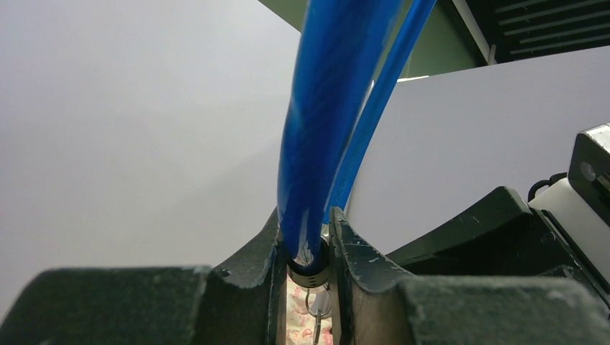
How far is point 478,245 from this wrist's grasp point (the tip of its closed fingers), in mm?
104

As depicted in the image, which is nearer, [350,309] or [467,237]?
[350,309]

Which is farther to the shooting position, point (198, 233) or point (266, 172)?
point (266, 172)

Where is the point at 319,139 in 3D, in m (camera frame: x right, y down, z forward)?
(0.003, -0.009, 0.085)

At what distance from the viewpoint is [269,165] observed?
3.039 feet

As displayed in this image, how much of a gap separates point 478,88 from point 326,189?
103.9 cm

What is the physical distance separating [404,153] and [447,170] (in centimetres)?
16.2

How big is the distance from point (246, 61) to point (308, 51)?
835 mm

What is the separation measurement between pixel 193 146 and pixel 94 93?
228 mm

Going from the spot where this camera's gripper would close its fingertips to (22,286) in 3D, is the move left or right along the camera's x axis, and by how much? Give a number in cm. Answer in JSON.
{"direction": "left", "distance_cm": 3.1}

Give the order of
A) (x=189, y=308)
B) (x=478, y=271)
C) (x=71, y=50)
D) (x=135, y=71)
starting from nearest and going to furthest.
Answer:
1. (x=189, y=308)
2. (x=478, y=271)
3. (x=71, y=50)
4. (x=135, y=71)

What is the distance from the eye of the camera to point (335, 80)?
76mm

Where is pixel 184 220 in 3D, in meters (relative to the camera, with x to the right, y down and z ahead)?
(-0.308, 0.117, 0.761)

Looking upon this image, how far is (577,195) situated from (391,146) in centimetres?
97.0

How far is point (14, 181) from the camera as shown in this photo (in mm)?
540

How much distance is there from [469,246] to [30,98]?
71.8cm

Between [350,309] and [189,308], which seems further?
[350,309]

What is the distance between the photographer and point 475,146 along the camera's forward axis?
91.9 cm

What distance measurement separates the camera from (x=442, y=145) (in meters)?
0.991

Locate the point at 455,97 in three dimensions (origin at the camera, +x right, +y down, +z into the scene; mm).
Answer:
(471, -243, 1000)

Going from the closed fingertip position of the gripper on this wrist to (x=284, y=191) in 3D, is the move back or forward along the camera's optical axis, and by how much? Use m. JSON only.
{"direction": "back", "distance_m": 0.051}

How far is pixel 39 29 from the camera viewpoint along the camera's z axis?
0.550 m

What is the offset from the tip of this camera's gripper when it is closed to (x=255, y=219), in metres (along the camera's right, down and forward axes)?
(-0.159, 0.118, 0.759)

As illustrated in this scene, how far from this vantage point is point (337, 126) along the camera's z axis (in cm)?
8.4

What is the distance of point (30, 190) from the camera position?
1.827 feet

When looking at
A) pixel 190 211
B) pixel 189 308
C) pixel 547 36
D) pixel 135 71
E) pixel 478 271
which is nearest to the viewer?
pixel 189 308

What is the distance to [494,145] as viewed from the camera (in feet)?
2.903
